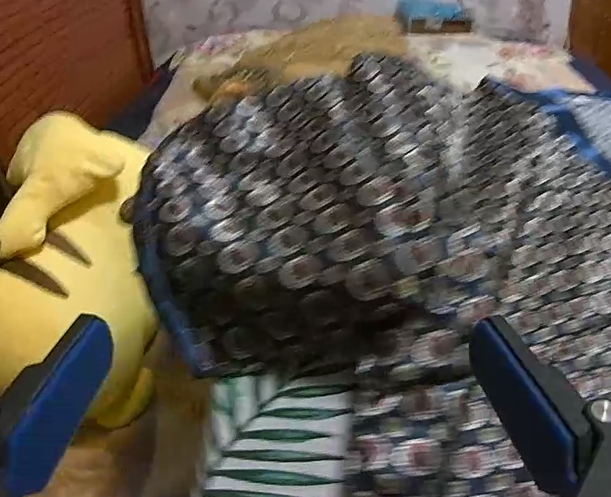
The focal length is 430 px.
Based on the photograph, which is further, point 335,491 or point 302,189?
point 302,189

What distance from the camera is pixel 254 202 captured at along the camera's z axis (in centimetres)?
20.8

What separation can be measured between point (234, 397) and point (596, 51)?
238.9 centimetres

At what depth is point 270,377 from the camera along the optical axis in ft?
0.61

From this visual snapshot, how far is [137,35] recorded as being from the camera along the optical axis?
41.40 inches

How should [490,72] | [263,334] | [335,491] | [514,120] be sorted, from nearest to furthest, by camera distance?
[335,491] < [263,334] < [514,120] < [490,72]

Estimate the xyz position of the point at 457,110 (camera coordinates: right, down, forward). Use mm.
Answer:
(119, -105, 302)

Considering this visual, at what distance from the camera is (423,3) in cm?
175.9

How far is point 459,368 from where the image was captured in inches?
6.21

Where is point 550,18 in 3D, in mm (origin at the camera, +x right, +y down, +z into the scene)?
(1372, -1211, 1800)

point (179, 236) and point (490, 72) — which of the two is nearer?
point (179, 236)

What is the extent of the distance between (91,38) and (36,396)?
3.333ft

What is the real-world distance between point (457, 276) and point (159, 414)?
14.75 inches

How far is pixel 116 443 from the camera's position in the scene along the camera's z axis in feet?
1.30

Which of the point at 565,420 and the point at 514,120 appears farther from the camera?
the point at 514,120

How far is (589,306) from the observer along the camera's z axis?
196mm

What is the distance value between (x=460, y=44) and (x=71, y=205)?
4.393 ft

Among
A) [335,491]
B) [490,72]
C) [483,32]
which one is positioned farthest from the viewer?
[483,32]

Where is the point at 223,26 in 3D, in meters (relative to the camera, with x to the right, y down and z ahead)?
(-0.415, -1.118, 1.915)

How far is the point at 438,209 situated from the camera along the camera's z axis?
20.3 cm

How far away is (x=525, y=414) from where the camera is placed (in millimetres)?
82

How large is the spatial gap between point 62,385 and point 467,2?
7.445 ft

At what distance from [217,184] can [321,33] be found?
8.34 inches
